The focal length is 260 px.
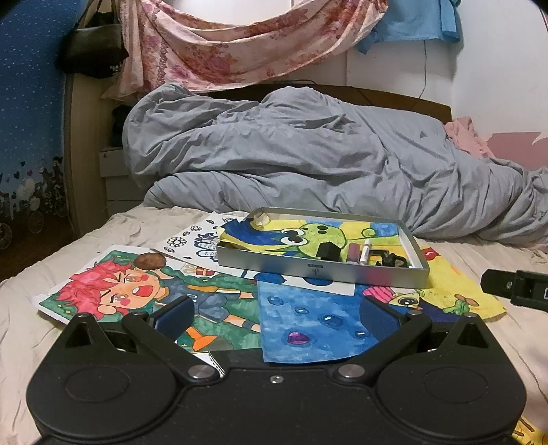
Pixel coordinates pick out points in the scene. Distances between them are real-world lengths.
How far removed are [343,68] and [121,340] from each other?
1625mm

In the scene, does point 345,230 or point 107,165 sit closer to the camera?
point 345,230

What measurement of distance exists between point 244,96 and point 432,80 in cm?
116.6

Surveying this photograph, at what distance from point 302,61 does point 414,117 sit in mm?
635

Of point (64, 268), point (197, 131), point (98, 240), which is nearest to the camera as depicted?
point (64, 268)

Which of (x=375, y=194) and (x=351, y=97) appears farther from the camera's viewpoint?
(x=351, y=97)

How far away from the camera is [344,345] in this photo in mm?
257

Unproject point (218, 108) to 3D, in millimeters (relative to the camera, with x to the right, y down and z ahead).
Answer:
(-219, -470, 856)

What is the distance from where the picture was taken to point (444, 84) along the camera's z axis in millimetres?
1167

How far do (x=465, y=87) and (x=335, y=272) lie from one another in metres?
1.57

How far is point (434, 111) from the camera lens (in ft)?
3.94

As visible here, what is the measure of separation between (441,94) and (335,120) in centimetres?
110.4

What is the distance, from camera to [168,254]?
0.45m

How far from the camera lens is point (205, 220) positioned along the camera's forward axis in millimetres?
644

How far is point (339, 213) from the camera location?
606 millimetres

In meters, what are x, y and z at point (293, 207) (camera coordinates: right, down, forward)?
(0.040, -0.067, 0.632)

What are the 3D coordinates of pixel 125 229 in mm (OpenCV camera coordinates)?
(-379, -13, 560)

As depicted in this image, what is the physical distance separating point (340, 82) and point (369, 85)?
0.578 feet

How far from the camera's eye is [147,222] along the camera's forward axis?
0.61 meters

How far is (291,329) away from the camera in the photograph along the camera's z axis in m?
0.28

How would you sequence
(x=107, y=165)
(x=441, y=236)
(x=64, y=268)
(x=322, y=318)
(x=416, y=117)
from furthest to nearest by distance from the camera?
(x=107, y=165) → (x=416, y=117) → (x=441, y=236) → (x=64, y=268) → (x=322, y=318)

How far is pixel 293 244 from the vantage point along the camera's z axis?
51.7cm

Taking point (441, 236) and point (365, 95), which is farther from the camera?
point (365, 95)
